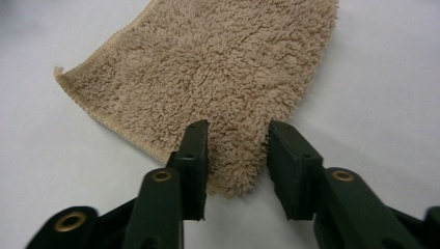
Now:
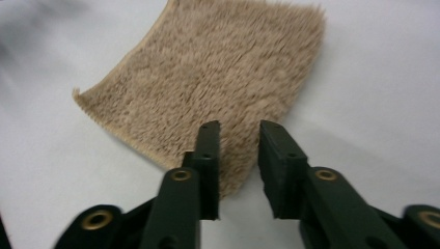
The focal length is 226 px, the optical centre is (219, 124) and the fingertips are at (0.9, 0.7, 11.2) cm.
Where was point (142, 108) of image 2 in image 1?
[134, 93]
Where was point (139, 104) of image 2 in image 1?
[130, 89]
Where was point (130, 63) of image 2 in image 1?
[119, 43]
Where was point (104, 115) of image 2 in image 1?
[90, 100]
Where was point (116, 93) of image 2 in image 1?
[104, 76]
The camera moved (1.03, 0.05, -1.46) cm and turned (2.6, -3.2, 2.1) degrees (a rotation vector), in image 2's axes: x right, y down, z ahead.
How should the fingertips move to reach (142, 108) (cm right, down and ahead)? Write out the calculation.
In image 1: (134, 93)
Lens distortion: small
With the camera's turn undone = (134, 93) rotated by (-2.6, 3.2, -2.1) degrees = (148, 107)
Disparity in x = 148 - 142 = 6 px, too small to triangulate
Estimated depth ≈ 14.9 cm
Right of the camera = (x - centre x) × depth / focal length = (142 - 219) × 14.9 / 226 = -5.1 cm
Down from the camera = (y - centre y) × depth / focal length = (108 - 124) × 14.9 / 226 = -1.1 cm
From the fingertips = (right, down, depth) - fingertips = (-5.1, -1.1, 14.9) - (0.9, 0.7, 11.2) = (-6.0, -1.8, 3.7) cm
Would the fingertips close on that exact spot? no
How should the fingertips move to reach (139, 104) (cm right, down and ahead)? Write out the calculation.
In image 1: (130, 89)
Lens distortion: small
With the camera's turn undone = (130, 89) rotated by (-2.6, 3.2, -2.1) degrees = (144, 103)
Disparity in x = 144 - 139 = 5 px, too small to triangulate
Estimated depth ≈ 15.1 cm
Right of the camera = (x - centre x) × depth / focal length = (139 - 219) × 15.1 / 226 = -5.3 cm
Down from the camera = (y - centre y) × depth / focal length = (104 - 124) × 15.1 / 226 = -1.3 cm
From the fingertips = (right, down, depth) - fingertips = (-5.3, -1.3, 15.1) - (0.9, 0.7, 11.2) = (-6.2, -2.0, 3.9) cm
Would the fingertips close on that exact spot? no
